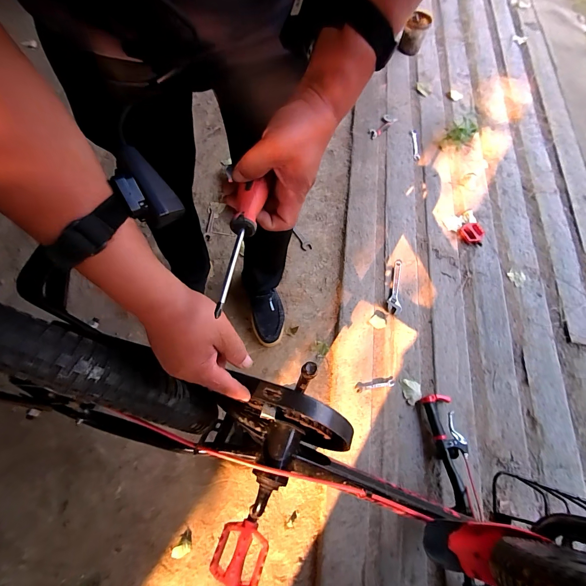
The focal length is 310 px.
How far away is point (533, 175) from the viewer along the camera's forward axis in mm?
1286

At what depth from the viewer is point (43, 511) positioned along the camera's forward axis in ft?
2.476

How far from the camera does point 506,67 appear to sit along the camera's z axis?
1.576 meters

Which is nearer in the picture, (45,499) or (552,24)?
(45,499)

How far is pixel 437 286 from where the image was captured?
104.8 cm

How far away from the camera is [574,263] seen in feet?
3.564

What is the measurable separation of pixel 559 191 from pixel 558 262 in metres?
0.364

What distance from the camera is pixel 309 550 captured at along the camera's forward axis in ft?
2.452

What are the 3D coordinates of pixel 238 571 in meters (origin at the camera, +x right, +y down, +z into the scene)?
(-0.076, 0.389, 0.428)

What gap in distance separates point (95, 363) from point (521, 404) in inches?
42.46

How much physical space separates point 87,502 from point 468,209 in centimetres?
152.1

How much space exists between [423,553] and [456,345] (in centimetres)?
54.9

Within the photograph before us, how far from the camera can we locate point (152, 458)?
2.688 ft

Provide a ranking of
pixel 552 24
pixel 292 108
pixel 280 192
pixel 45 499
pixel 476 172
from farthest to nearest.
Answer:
pixel 552 24 > pixel 476 172 > pixel 45 499 > pixel 280 192 > pixel 292 108

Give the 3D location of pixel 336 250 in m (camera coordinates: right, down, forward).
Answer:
(0.156, -0.151, 1.097)

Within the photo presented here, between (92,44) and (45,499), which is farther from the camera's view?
(45,499)

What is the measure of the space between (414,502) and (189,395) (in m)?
0.362

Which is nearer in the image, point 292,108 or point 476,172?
point 292,108

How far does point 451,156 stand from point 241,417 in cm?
136.2

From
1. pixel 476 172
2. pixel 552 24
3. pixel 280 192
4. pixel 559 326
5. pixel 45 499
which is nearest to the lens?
pixel 280 192

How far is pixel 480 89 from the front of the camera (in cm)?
148.5

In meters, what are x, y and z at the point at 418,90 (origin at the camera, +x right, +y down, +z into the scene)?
(0.583, -0.944, 1.427)

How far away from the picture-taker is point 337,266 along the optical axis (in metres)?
1.068
